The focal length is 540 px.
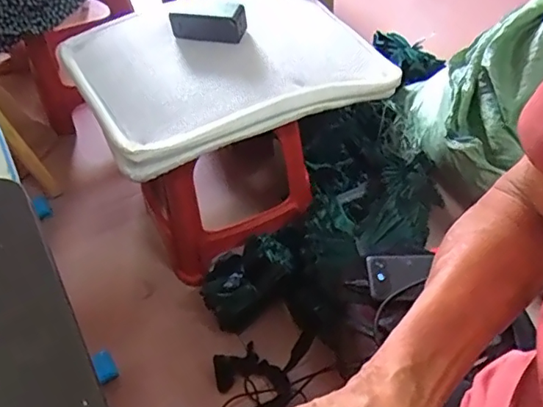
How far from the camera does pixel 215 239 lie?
1.111 metres

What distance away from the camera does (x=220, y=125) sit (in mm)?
836

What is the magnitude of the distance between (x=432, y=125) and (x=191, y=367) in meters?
0.770

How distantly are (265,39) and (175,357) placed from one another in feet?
2.117

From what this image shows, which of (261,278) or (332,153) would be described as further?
(332,153)

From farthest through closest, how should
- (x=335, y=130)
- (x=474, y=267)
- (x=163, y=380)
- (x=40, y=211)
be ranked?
(x=40, y=211) > (x=335, y=130) > (x=163, y=380) > (x=474, y=267)

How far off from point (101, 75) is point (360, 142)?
62.9 centimetres

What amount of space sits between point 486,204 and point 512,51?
806 mm

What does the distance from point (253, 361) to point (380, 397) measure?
0.867 meters

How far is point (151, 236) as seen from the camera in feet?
4.620

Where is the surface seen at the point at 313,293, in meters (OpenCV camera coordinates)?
(0.075, 0.162, 0.980)

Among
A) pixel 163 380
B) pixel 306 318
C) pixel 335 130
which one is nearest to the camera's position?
pixel 306 318

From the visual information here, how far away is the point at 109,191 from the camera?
1.432m

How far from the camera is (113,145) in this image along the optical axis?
0.828m

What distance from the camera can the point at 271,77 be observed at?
0.905 m

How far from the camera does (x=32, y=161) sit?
1.458 metres

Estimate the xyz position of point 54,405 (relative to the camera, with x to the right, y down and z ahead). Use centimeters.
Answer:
(-10.5, 9.8, 26.2)

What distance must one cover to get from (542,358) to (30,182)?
1.415m

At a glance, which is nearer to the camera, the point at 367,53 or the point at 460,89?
the point at 367,53

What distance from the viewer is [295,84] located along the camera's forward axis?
90.5 cm

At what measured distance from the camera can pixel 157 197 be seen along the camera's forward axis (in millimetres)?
1136

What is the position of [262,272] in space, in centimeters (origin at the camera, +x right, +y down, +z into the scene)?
(-1.8, 14.0, 110.5)
